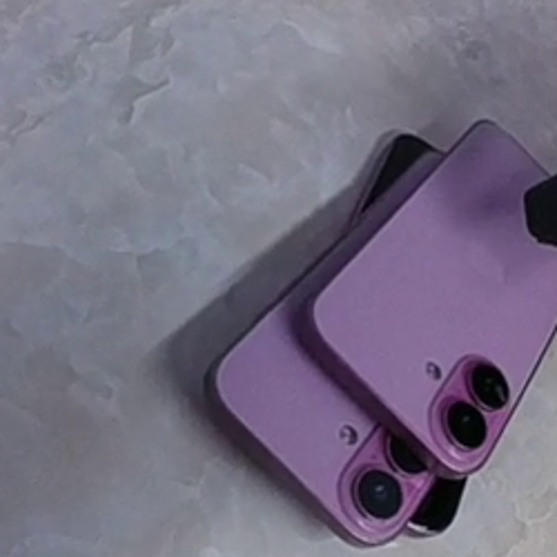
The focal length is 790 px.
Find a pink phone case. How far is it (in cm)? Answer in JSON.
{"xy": [270, 384], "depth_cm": 21.2}
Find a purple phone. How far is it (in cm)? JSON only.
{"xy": [440, 321], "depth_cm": 23.7}
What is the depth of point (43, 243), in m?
0.226
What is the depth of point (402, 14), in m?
0.363
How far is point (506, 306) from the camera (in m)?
0.255
